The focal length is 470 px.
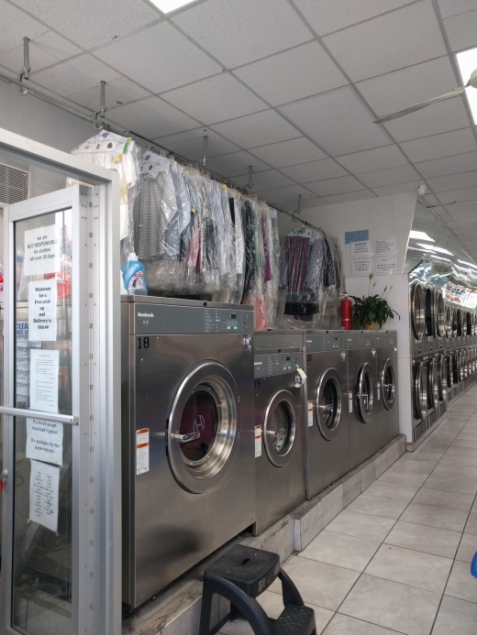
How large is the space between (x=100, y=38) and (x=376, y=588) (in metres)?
3.12

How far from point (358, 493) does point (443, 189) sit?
330 centimetres

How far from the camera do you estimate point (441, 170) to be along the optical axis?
14.5ft

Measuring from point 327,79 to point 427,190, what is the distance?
8.65ft

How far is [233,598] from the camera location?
171cm

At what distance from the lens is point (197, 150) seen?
388 centimetres

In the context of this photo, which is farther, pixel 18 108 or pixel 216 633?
pixel 18 108

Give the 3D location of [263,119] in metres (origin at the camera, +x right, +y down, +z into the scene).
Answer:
(0.18, -1.40, 3.32)

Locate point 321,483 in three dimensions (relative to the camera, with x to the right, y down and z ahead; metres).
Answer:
(0.58, 1.16, 3.26)

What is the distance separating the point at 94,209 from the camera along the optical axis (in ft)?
5.50

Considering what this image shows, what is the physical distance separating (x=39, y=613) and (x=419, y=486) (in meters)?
3.14

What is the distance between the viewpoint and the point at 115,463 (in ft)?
5.23

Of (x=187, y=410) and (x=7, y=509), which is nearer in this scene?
(x=7, y=509)

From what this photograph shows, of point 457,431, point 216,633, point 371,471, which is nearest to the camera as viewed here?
point 216,633

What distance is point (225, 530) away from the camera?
2252 mm

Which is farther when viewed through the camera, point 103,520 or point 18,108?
point 18,108

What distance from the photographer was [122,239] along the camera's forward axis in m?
2.48

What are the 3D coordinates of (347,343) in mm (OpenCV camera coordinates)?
(884, 209, 3807)

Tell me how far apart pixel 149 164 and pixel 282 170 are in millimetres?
1812

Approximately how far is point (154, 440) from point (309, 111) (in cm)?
248

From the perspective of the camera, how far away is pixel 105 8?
216 cm

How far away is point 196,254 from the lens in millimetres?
2990

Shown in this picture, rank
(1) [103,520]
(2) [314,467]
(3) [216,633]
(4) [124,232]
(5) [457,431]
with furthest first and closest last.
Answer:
(5) [457,431], (2) [314,467], (4) [124,232], (3) [216,633], (1) [103,520]
